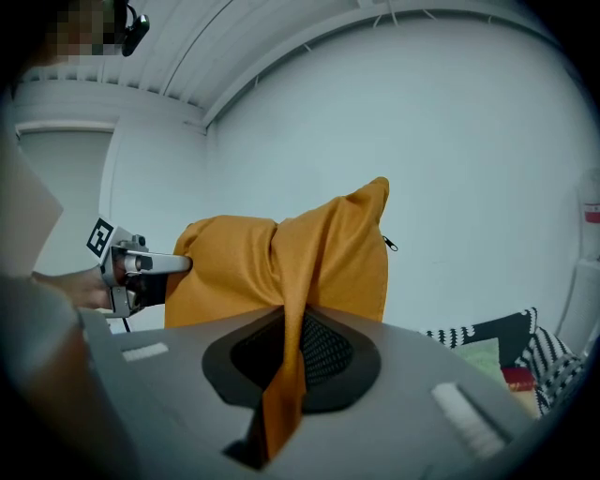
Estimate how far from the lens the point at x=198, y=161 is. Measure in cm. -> 127.3 centimetres
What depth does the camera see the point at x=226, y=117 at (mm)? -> 1206 millimetres
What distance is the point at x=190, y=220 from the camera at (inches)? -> 47.3 inches
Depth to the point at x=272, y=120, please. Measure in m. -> 0.920 metres
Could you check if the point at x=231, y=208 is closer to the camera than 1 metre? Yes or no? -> no
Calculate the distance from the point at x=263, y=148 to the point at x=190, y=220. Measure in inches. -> 38.6 inches
